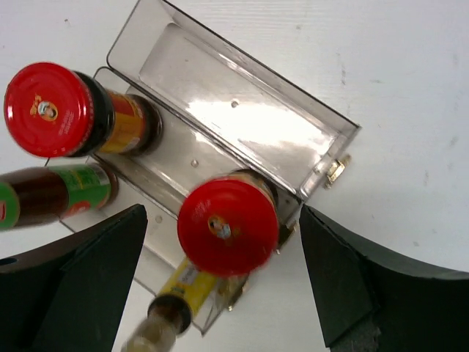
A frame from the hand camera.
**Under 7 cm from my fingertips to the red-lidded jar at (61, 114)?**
no

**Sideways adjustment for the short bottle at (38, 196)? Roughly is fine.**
left: 15 cm

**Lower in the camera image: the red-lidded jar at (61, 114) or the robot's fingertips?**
the robot's fingertips

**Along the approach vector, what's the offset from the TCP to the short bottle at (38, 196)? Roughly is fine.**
5 cm

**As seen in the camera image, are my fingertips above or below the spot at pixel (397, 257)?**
above

